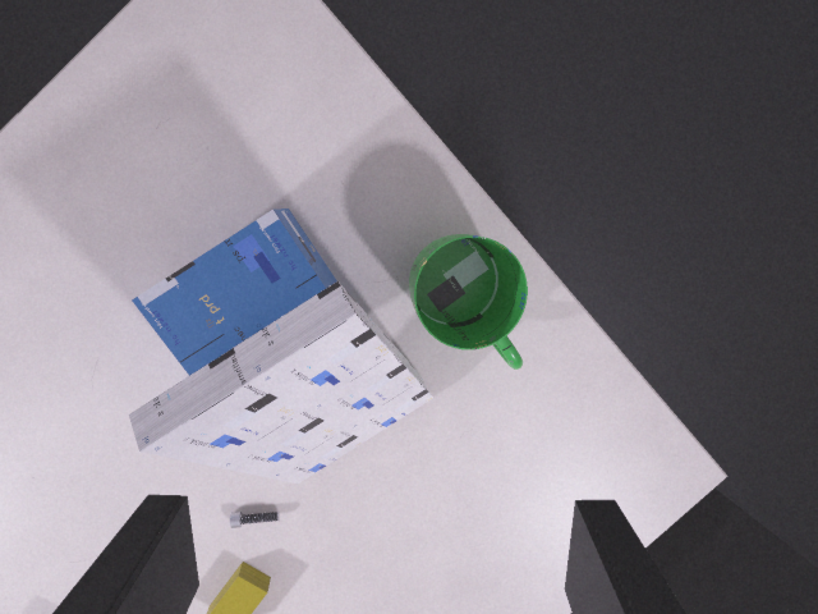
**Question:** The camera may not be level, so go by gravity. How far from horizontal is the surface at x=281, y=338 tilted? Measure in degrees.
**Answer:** 39°

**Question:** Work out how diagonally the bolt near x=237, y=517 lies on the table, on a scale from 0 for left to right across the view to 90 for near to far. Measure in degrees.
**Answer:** 2°

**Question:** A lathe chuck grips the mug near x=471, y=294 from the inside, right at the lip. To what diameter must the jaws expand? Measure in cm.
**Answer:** 7.6 cm

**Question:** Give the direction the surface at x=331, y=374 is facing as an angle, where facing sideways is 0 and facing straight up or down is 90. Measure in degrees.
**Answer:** 39°

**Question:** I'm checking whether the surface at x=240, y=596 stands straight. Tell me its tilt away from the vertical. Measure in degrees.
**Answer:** 90°

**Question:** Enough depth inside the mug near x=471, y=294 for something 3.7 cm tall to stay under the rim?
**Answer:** yes

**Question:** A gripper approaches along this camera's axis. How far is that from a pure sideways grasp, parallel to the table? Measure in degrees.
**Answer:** 78°

